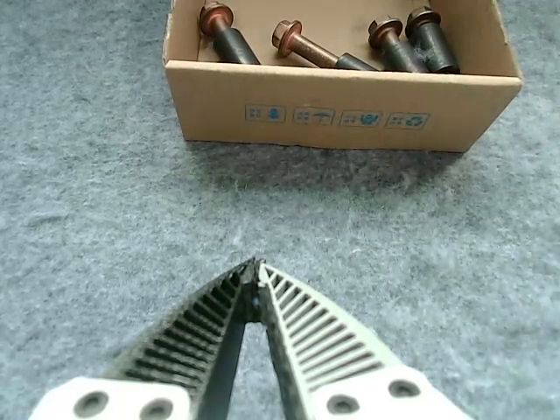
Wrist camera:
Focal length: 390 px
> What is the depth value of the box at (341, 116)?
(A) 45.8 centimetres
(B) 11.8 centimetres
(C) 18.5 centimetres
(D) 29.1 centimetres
(C) 18.5 centimetres
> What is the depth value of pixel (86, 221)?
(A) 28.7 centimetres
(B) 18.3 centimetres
(B) 18.3 centimetres
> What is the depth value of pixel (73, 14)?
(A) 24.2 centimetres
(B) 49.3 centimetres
(A) 24.2 centimetres
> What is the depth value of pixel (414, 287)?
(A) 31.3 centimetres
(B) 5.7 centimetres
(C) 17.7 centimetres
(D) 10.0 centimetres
(C) 17.7 centimetres
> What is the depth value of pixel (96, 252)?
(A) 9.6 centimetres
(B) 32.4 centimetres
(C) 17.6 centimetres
(C) 17.6 centimetres
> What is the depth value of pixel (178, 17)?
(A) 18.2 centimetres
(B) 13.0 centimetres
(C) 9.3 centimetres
(A) 18.2 centimetres
